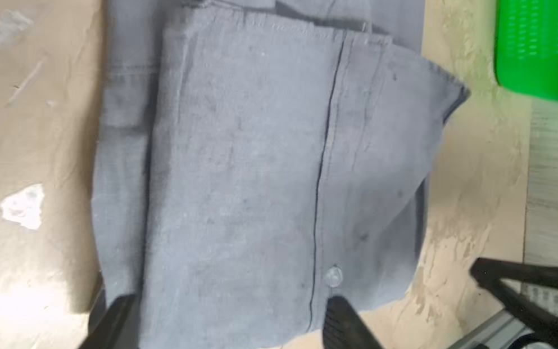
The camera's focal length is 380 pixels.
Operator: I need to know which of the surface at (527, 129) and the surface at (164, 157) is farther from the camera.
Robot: The surface at (527, 129)
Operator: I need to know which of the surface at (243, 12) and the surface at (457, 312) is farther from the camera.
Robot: The surface at (457, 312)
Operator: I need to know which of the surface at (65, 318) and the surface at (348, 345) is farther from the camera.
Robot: The surface at (65, 318)
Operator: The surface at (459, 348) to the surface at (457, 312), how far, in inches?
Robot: 1.6 in
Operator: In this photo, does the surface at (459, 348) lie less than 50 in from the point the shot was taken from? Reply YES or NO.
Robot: YES
